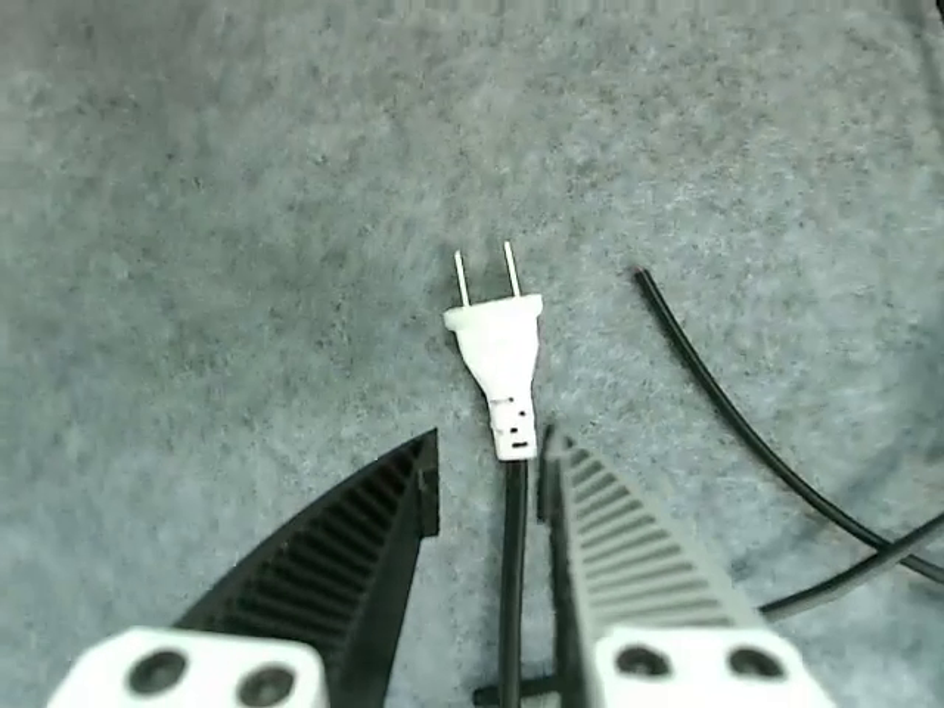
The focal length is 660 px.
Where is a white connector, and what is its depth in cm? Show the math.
Pixel: (496, 332)
Opposite edges: (460, 349), (537, 352)
Size in pixels = sqrt((537 - 460)**2 + (352 - 349)**2) = 77 px
Physical size ~ 1.8 cm
Depth = focal length * physical size / size in pixels = 660 * 1.8 / 77 = 15.4 cm
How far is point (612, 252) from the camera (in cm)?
16.3
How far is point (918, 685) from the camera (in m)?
0.152
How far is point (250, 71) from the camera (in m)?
0.173
